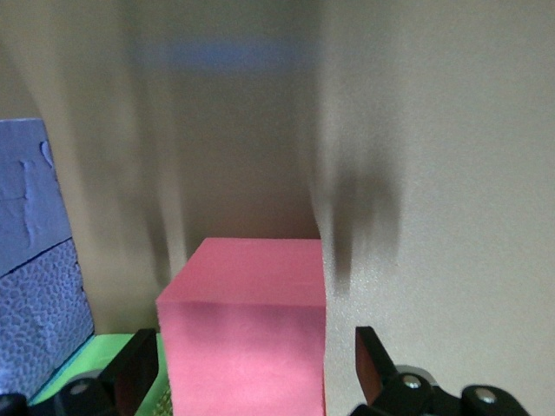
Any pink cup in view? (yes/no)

no

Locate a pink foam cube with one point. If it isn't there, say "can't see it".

column 247, row 321

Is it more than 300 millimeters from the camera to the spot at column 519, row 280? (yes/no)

no

